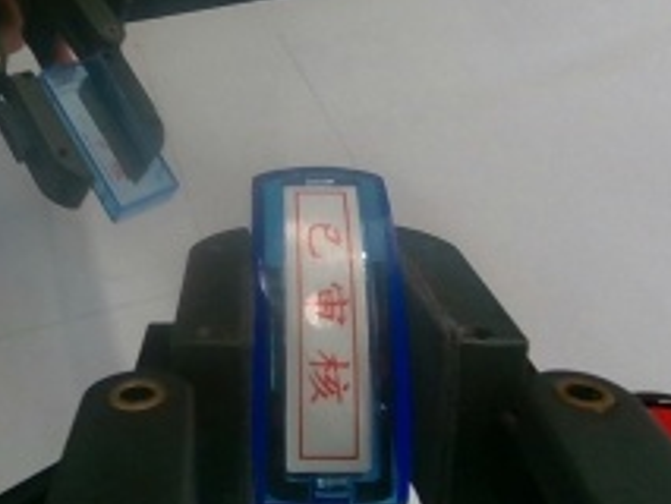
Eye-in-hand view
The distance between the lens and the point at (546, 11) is 0.48 m.
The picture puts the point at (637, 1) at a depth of 0.49 m.
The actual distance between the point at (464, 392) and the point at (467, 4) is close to 0.46 m.
